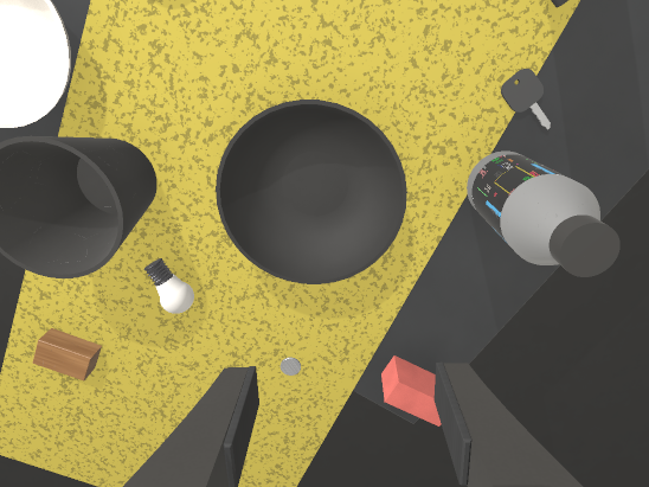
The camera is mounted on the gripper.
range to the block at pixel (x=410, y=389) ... 37.7 centimetres
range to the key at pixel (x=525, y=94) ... 31.4 centimetres
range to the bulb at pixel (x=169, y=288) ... 36.5 centimetres
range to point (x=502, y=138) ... 33.2 centimetres
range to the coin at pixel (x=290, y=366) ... 41.4 centimetres
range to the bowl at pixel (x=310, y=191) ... 34.8 centimetres
